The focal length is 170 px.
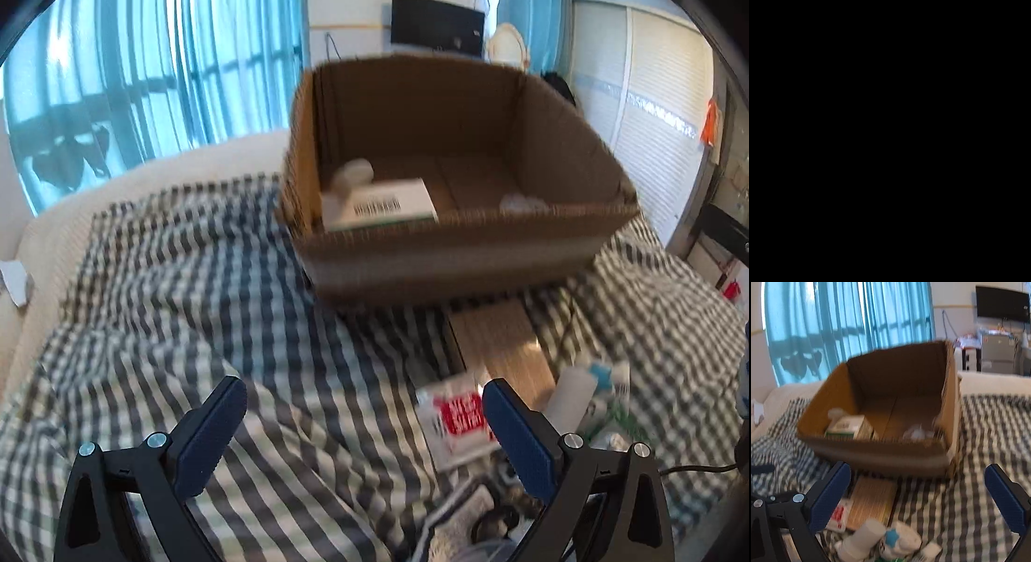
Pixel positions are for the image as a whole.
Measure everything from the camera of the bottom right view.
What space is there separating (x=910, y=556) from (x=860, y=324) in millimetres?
2242

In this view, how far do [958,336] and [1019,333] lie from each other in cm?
80.9

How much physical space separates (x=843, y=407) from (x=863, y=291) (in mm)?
2154

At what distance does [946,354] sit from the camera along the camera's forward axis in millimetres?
285

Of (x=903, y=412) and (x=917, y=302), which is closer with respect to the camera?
(x=903, y=412)

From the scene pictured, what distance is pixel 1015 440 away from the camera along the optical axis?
24.1 cm

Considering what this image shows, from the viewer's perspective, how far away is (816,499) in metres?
0.071

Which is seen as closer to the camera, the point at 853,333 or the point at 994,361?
the point at 994,361

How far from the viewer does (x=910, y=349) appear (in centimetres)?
30.7

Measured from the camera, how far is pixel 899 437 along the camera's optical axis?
0.355 metres

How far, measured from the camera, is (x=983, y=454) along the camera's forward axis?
238mm

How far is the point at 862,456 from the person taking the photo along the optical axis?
225 mm

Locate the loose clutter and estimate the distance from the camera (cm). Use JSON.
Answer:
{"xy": [875, 537], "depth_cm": 18.5}

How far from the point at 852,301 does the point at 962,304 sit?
131.9cm

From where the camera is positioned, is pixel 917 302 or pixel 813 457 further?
pixel 917 302

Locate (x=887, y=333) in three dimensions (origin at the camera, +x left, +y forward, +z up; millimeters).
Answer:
(88, 2037, 1187)

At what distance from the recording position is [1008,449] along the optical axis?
22.7 centimetres

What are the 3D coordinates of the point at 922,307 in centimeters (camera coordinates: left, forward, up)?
(-34.4, 171.2, 143.7)
